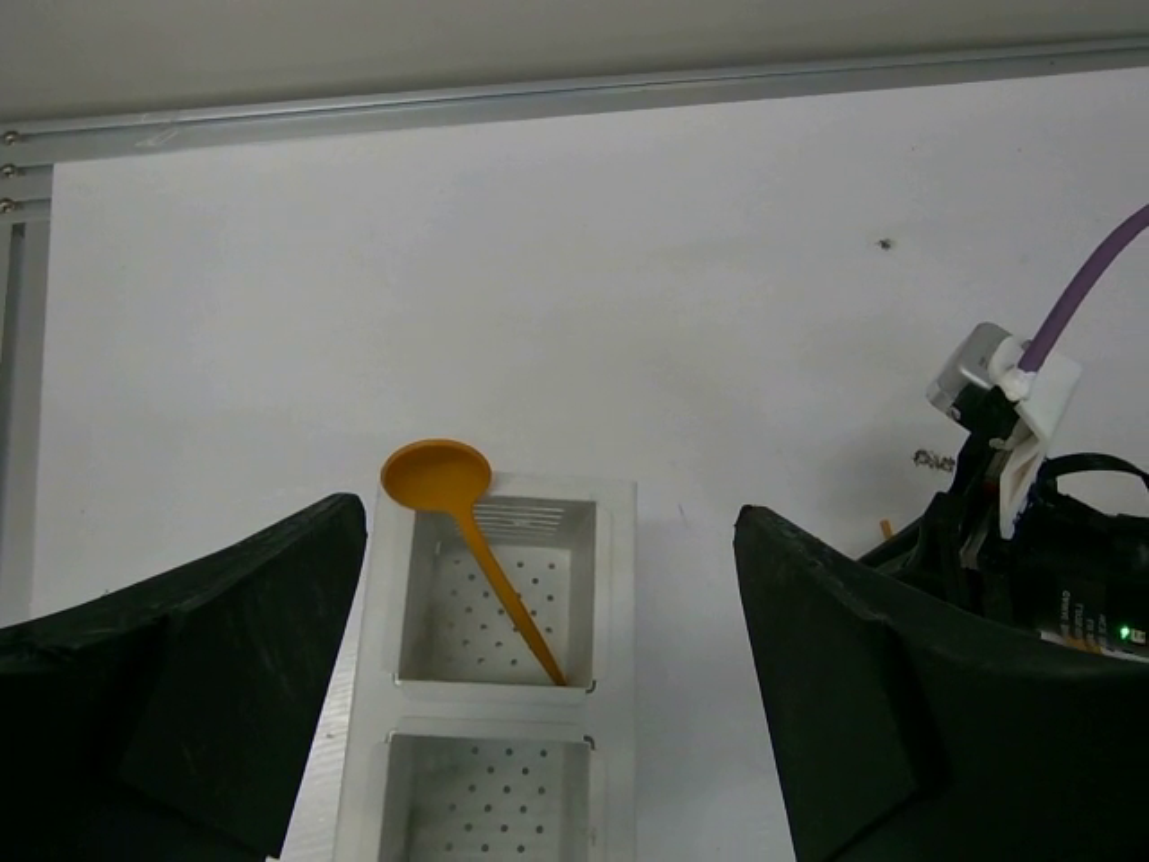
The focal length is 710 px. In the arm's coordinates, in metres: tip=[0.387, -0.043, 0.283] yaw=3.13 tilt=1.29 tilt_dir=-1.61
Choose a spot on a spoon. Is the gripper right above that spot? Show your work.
Spoon: pixel (428, 474)
Going straight down, the gripper lands at: (521, 639)
Offset right in the picture ≈ -0.040 m
Offset up in the picture ≈ 0.049 m
Picture right, in the arm's axes = (cos(yaw), sin(yaw)) = (cos(3.13), sin(3.13)) = (-1.000, 0.012)
Picture up, in the arm's axes = (-sin(yaw), cos(yaw)) = (-0.012, -1.000)
Move = offset right × picture right + offset up × picture up = -0.040 × (-1.000, 0.012) + 0.049 × (-0.012, -1.000) = (0.039, -0.049) m
New position = tip + move = (0.387, -0.043) + (0.039, -0.049) = (0.426, -0.092) m
Distance to move = √(0.039² + (-0.049)²) = 0.063 m
Lined up (within 0.02 m)? 0.063 ≥ 0.02, so no
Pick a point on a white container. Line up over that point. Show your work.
White container: pixel (476, 758)
Going straight down, the gripper lands at: (521, 639)
Offset right in the picture ≈ -0.019 m
Offset up in the picture ≈ -0.053 m
Picture right, in the arm's axes = (cos(yaw), sin(yaw)) = (cos(3.13), sin(3.13)) = (-1.000, 0.012)
Picture up, in the arm's axes = (-sin(yaw), cos(yaw)) = (-0.012, -1.000)
Move = offset right × picture right + offset up × picture up = -0.019 × (-1.000, 0.012) + (-0.053) × (-0.012, -1.000) = (0.020, 0.053) m
New position = tip + move = (0.387, -0.043) + (0.020, 0.053) = (0.407, 0.010) m
Distance to move = √(0.020² + 0.053²) = 0.057 m
Lined up to begin with (within 0.02 m)? 0.057 ≥ 0.02, so no
